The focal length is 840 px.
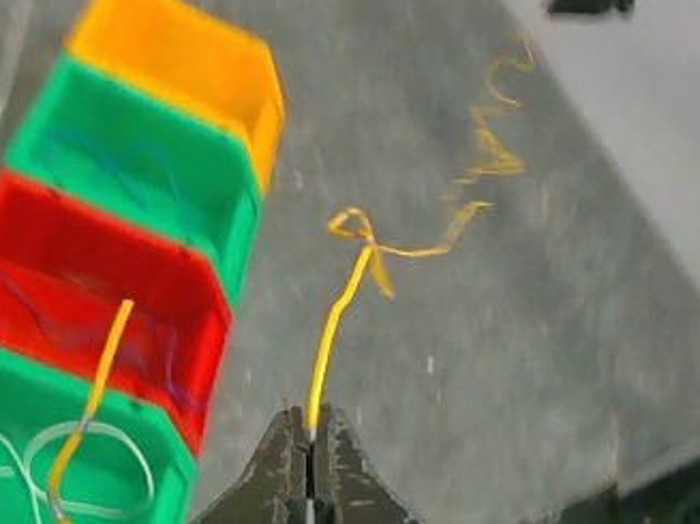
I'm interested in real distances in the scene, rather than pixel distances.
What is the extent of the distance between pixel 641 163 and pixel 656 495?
0.497 metres

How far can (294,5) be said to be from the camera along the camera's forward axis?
3.013ft

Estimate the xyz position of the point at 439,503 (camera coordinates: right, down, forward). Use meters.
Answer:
(0.068, 0.185, 0.632)

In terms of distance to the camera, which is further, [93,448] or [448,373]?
[448,373]

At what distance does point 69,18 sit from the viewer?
28.79 inches

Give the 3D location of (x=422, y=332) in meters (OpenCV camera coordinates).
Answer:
(0.063, 0.062, 0.730)

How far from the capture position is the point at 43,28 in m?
0.709

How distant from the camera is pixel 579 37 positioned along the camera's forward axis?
3.763 ft

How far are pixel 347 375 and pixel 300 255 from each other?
0.371ft

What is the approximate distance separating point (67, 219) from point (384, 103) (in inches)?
17.76

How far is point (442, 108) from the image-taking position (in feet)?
3.111

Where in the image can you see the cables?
(326, 321)

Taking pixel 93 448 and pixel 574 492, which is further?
pixel 574 492

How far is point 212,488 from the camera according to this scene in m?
0.544

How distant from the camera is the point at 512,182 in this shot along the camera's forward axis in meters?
0.936

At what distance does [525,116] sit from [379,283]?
15.79 inches

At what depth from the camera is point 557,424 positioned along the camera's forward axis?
2.454 ft
